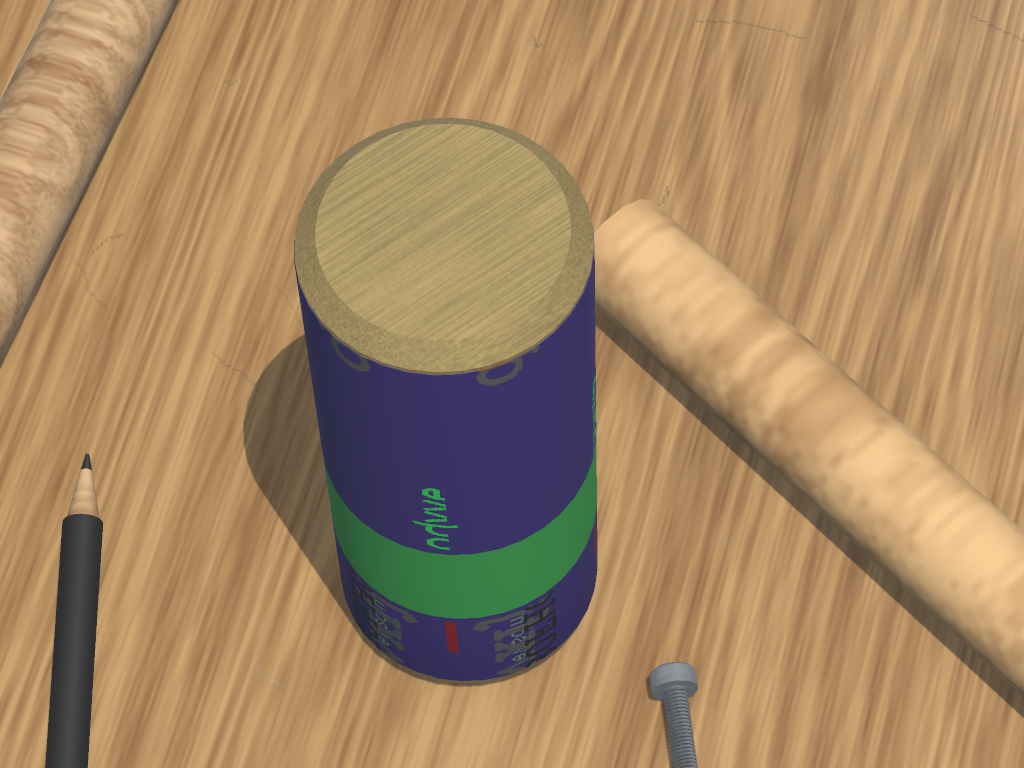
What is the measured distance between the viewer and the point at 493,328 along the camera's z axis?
0.611 meters

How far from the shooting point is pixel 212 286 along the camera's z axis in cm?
77.4

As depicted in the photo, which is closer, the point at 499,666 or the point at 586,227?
the point at 586,227

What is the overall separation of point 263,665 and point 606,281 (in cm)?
10.9

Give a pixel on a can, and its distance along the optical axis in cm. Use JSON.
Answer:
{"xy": [455, 392], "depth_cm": 61.8}

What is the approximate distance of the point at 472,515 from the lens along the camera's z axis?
0.658 metres

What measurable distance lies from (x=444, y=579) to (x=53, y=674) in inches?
3.64

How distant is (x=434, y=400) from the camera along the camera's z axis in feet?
2.035

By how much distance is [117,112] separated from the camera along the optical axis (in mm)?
782

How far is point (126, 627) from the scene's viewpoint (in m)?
0.734

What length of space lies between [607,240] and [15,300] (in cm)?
12.7

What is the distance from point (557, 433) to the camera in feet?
2.125

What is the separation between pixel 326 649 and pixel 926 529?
0.125 metres

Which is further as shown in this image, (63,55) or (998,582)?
(63,55)

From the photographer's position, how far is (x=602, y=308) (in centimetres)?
75.5

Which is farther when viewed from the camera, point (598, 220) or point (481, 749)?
point (598, 220)

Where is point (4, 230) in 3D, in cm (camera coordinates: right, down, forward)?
(-10.8, -3.3, 75.4)

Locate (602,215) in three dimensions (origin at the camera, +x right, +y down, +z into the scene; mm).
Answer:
(20, -37, 781)
